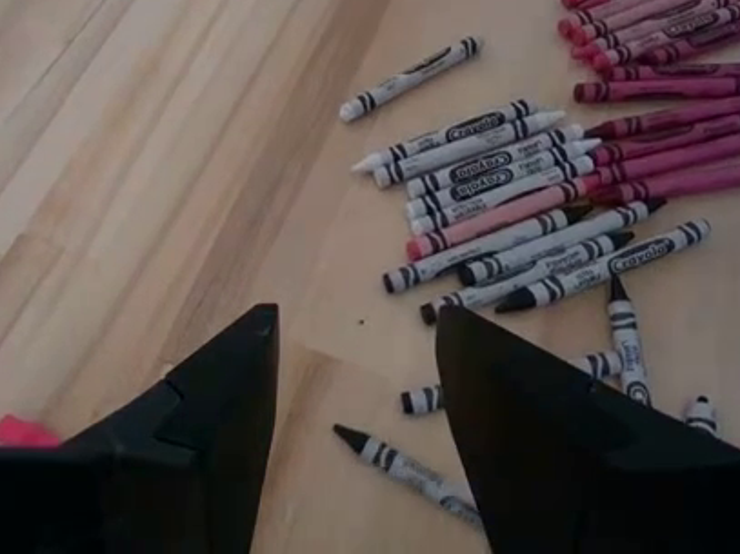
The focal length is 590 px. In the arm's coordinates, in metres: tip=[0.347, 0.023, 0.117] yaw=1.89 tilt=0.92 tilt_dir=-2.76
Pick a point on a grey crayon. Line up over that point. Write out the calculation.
Grey crayon: at (375, 453)
Where the gripper would land: (368, 463)
Offset right in the picture ≈ 0.003 m
Offset up in the picture ≈ 0.003 m
Picture right, in the arm's axes = (cos(yaw), sin(yaw)) = (cos(1.89), sin(1.89)) = (-0.314, 0.949)
Picture up, in the arm's axes = (-sin(yaw), cos(yaw)) = (-0.949, -0.314)
Move = offset right × picture right + offset up × picture up = 0.003 × (-0.314, 0.949) + 0.003 × (-0.949, -0.314) = (-0.004, 0.002) m
Target = tip + move = (0.347, 0.023) + (-0.004, 0.002) = (0.343, 0.025) m
Length of the move = √((-0.004)² + 0.002²) = 0.004 m
Lined up already (within 0.02 m)? 0.004 < 0.02, so yes
